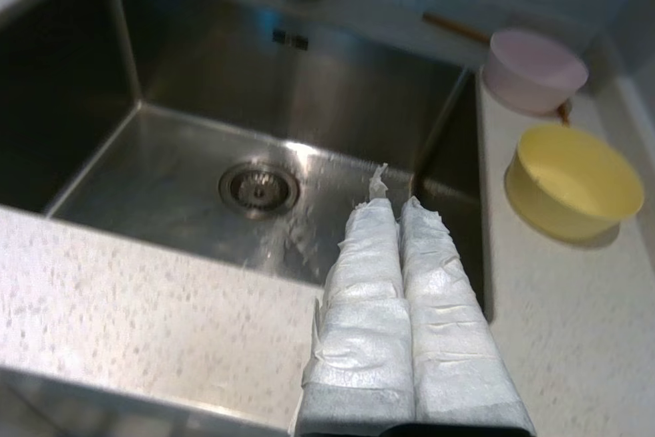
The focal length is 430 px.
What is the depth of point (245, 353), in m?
0.27
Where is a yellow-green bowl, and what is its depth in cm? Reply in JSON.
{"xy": [573, 181], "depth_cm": 42.3}
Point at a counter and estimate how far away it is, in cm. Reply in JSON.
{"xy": [577, 347], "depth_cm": 32.1}
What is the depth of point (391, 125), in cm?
66.2
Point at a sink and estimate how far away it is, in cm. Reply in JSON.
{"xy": [190, 181], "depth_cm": 63.7}
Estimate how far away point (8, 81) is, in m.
0.45
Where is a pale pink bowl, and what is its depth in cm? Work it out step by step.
Position in the image: (535, 69)
Opposite edges: (488, 54), (574, 94)
Apparent size = sqrt((574 - 488)^2 + (94 - 54)^2) = 95 px
Actual size ≈ 10.6 cm
Depth = focal length * actual size / apparent size = 430 * 10.6 / 95 = 48.0 cm
